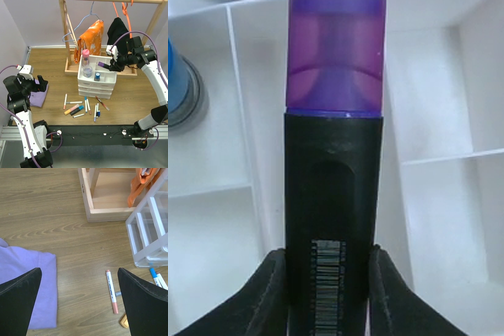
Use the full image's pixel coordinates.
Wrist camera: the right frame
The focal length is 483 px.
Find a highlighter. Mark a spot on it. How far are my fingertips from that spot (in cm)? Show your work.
Where the fingertips would meet: at (330, 261), depth ≈ 14.9 cm
Highlighter: at (335, 208), depth ≈ 13.1 cm
Forward = object depth − fingertip depth = 13.1 − 14.9 = -1.8 cm
Right of the fingertips ≈ 0.2 cm
Down from the fingertips ≈ -1.7 cm
Straight-line distance = √(forward² + right² + down²) = √((-1.8)² + 0.2² + (-1.7)²) = 2.5 cm
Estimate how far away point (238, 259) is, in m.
0.209
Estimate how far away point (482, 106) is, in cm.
21.0
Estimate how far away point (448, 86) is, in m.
0.223
